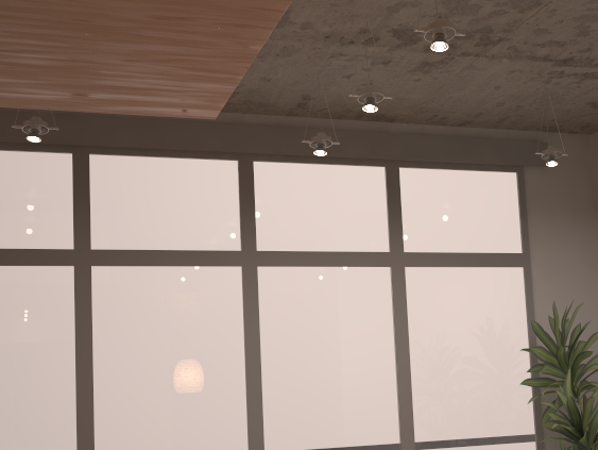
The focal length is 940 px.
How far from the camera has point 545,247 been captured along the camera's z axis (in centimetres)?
666

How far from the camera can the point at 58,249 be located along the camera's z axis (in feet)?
18.7

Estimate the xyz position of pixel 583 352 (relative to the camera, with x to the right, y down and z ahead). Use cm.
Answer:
(180, 80, 577)

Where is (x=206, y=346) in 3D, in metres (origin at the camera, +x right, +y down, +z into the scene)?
(-0.57, 0.75, 5.83)

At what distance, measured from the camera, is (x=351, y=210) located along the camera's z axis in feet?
20.6

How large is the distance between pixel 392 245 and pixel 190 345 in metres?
1.52

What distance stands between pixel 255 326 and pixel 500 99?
7.07 ft

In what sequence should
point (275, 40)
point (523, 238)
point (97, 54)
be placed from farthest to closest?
point (523, 238) > point (275, 40) > point (97, 54)

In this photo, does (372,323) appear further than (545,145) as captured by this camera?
No

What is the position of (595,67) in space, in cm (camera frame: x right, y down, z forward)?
(176, -93, 554)

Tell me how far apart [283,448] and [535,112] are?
2.82 metres

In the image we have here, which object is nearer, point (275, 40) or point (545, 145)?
point (275, 40)

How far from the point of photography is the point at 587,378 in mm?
6546

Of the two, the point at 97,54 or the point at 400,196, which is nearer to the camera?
the point at 97,54

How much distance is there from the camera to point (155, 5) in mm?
2709

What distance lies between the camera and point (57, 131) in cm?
580

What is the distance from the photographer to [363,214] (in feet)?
20.7

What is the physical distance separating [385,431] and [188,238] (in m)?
1.78

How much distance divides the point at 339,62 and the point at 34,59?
8.34ft

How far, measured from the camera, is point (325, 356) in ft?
19.8

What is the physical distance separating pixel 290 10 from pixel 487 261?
8.58ft

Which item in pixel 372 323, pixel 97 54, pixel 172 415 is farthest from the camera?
pixel 372 323

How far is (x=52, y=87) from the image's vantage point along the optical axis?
3341 mm
